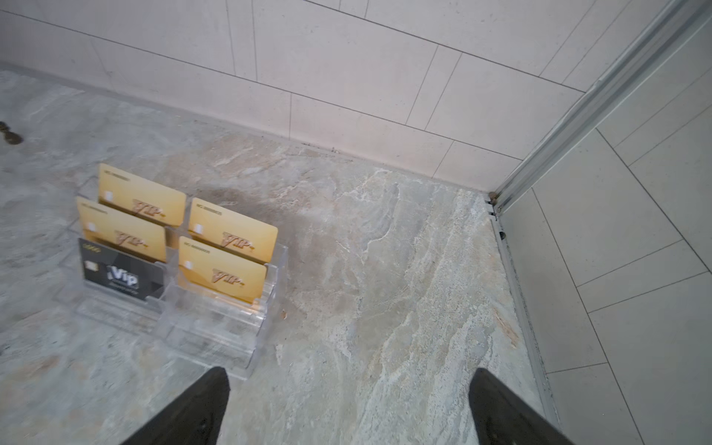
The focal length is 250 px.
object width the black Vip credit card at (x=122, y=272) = 40 millimeters.
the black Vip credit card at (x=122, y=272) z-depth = 247 millimeters.
